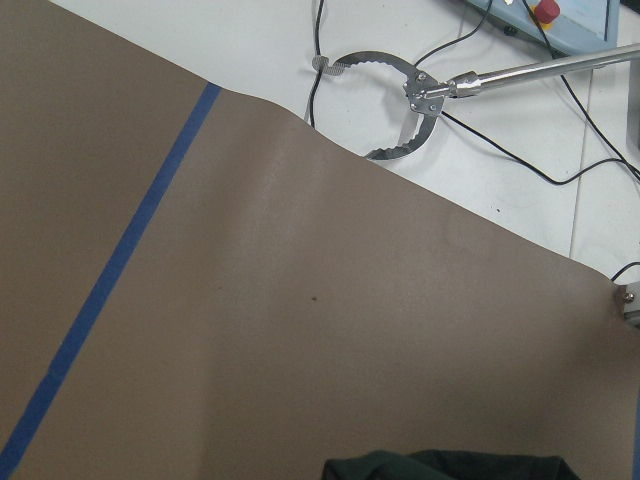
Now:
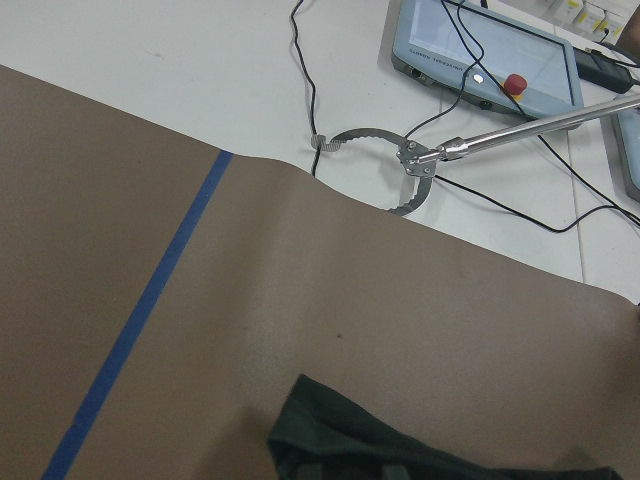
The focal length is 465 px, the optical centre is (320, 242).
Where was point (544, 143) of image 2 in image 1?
[564, 82]
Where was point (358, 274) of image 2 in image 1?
[340, 235]
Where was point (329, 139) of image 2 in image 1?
[332, 62]
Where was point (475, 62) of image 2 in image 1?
out of view
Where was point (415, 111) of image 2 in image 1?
[432, 32]
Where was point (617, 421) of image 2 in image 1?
[567, 395]
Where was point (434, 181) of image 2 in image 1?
[439, 118]
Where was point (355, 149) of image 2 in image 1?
[360, 74]
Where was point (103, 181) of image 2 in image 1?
[77, 113]
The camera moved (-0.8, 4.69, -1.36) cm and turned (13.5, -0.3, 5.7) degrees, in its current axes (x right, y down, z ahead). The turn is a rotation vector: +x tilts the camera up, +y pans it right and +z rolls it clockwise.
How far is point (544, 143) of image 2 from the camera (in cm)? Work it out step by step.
Same point in image 1: (564, 82)
Lens distortion: small
Without the rotation = (564, 82) rotated by (-13.5, 0.3, -5.7) degrees = (543, 175)
Disparity in y = 175 - 143 = 32 px
Pixels from centre = 175 - 242 = -67 px
Depth = (focal length * move down - pixels from centre * move ahead) / disparity = (465 * 4.69 - (-67) * (-1.36)) / 32 = (2180.85 - 91.12) / 32 = 2089.73 / 32 = 65.3 cm
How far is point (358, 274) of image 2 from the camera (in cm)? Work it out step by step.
Same point in image 1: (340, 235)
Lens distortion: small
Without the rotation = (340, 235) rotated by (-13.5, 0.3, -5.7) degrees = (348, 344)
Disparity in y = 344 - 274 = 70 px
Pixels from centre = 344 - 242 = 102 px
Depth = (focal length * move down - pixels from centre * move ahead) / disparity = (465 * 4.69 - 102 * (-1.36)) / 70 = (2180.85 - (-138.72)) / 70 = 2319.57 / 70 = 33.1 cm
